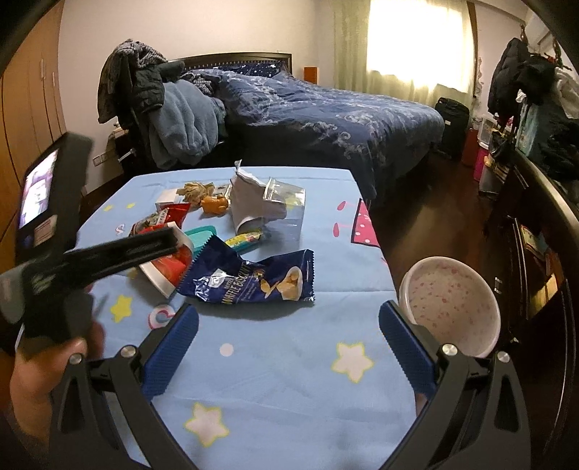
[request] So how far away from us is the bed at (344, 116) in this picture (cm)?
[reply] 62.1 centimeters
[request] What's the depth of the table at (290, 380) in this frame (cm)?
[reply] 15.7 centimeters
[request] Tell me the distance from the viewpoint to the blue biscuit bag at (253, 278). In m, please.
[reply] 0.232 meters
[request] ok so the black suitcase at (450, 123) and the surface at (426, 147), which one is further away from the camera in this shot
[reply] the black suitcase at (450, 123)
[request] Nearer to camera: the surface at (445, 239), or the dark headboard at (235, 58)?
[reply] the surface at (445, 239)
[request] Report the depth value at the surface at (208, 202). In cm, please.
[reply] 32.1 centimeters
